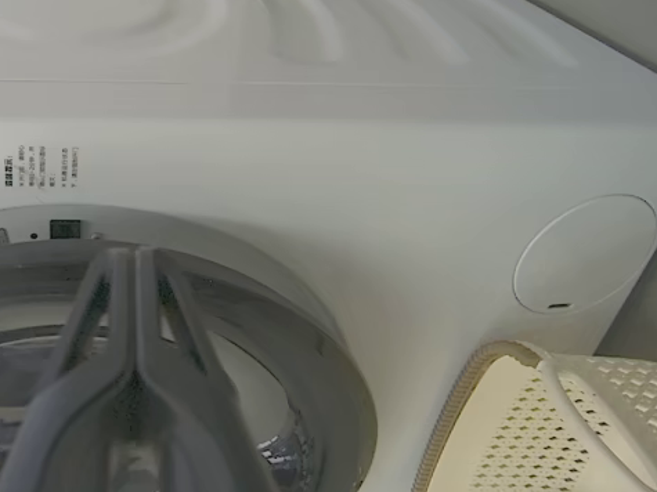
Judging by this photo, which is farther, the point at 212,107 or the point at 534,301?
the point at 534,301

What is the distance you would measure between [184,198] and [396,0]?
0.303m

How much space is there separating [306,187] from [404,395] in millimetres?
228

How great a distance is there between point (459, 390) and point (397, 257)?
14.9 cm

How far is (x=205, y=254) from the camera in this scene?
1.339ft

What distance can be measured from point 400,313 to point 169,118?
0.233 m

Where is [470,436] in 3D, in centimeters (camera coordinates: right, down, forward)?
(10.7, 15.0, 62.2)

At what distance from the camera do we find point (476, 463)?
645 mm

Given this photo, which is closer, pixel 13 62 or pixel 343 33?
pixel 13 62

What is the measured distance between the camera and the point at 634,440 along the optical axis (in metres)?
0.452

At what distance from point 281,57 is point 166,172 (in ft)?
0.428

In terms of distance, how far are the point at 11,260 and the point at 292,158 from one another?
17.5cm

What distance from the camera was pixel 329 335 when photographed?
449 mm

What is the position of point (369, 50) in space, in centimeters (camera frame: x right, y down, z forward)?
(3.0, -13.9, 49.9)

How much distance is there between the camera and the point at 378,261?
1.598 ft

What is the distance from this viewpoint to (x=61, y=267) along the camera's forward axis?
35.5 cm

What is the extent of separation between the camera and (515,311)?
555mm

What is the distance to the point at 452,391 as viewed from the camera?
0.598 metres

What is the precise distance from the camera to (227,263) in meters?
0.413

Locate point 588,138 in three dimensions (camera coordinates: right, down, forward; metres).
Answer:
(0.153, -0.068, 0.470)
